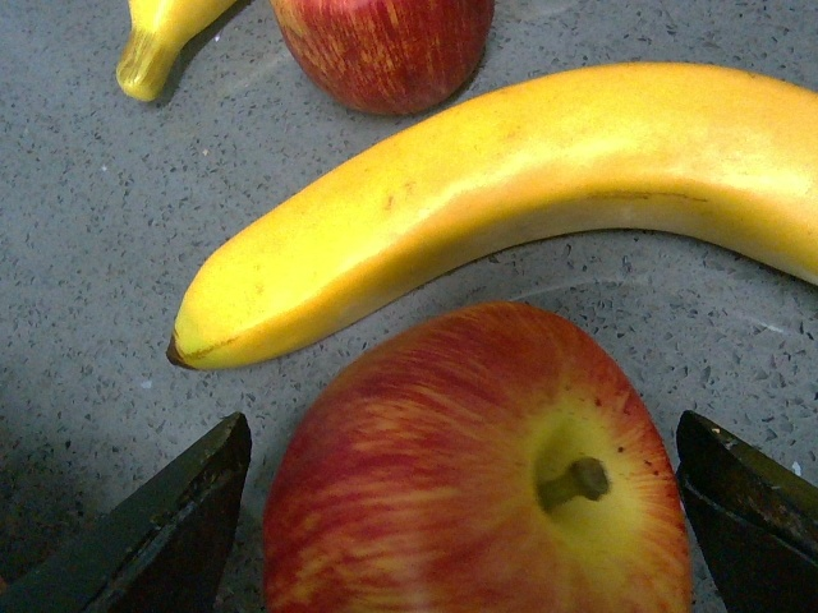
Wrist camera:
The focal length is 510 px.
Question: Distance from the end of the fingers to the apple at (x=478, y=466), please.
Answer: My estimate: 3.1 cm.

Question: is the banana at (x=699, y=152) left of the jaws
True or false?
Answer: False.

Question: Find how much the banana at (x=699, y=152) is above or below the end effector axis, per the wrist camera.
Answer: Roughly 4.4 cm up.

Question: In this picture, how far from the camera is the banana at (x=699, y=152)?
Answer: Roughly 11.1 cm from the viewpoint.

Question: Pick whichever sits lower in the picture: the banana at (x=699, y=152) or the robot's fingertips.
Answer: In the picture, the robot's fingertips appear lower than the banana at (x=699, y=152).

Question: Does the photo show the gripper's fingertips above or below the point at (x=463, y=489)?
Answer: The gripper's fingertips appear above the point at (x=463, y=489) in the photo.

